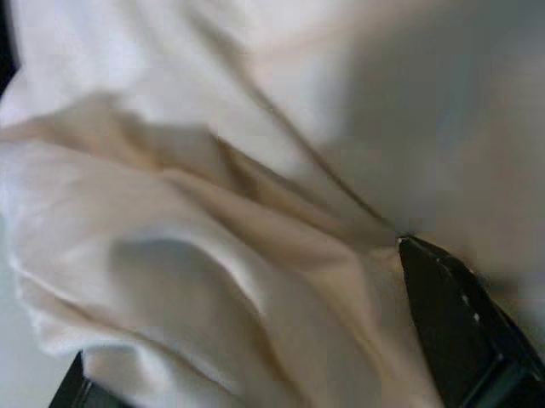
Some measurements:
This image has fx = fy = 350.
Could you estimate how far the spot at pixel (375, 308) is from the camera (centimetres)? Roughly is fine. ~9 centimetres
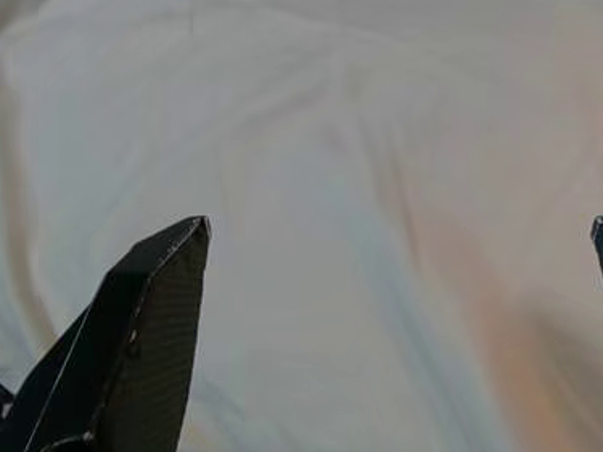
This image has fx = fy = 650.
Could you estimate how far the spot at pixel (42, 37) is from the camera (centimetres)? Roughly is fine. ~34 centimetres
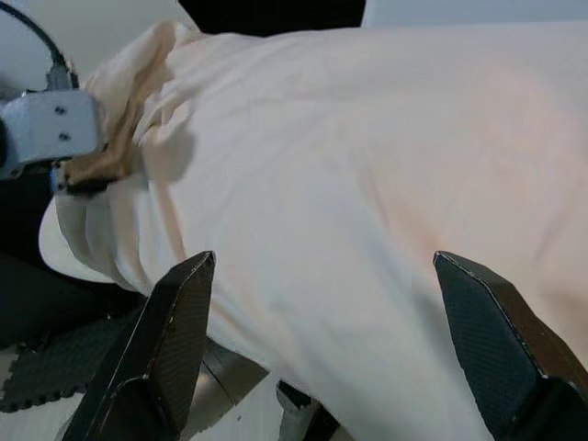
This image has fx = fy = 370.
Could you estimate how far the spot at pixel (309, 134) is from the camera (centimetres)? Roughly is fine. ~26 centimetres
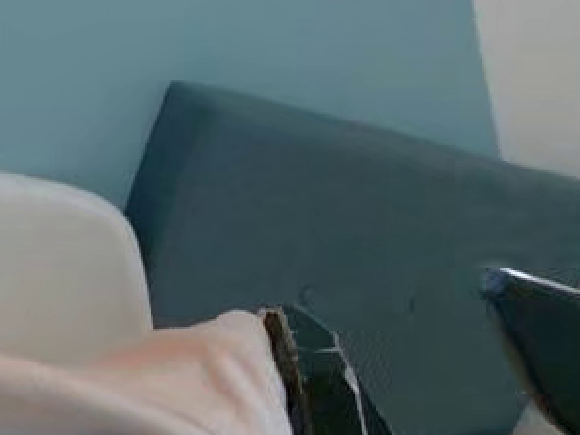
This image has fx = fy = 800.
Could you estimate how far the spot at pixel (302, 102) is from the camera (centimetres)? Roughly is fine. ~101 centimetres
